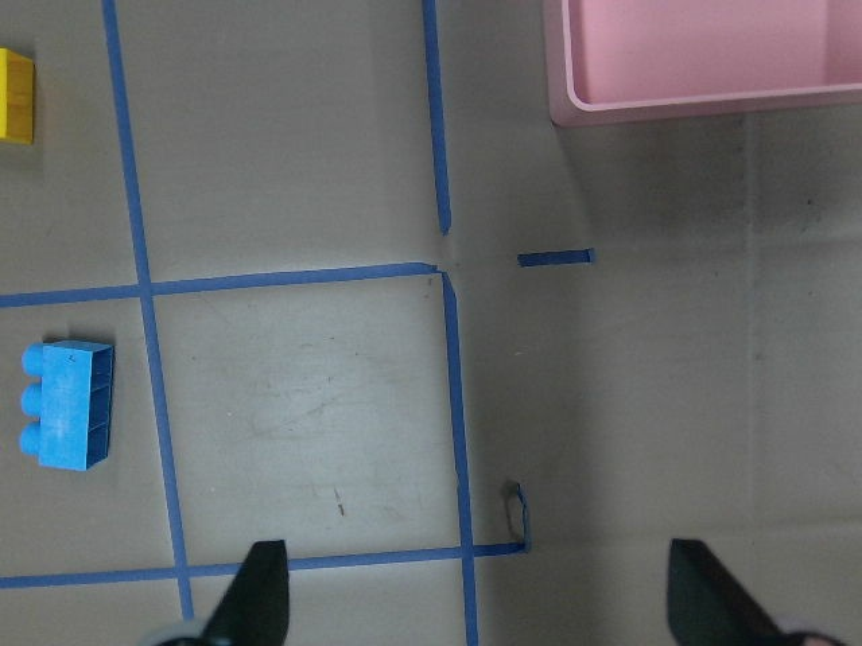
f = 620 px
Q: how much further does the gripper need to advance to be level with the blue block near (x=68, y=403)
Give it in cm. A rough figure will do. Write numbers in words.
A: Thirty-one centimetres
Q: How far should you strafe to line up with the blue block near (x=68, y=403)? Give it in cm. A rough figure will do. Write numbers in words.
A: Left: twenty-nine centimetres
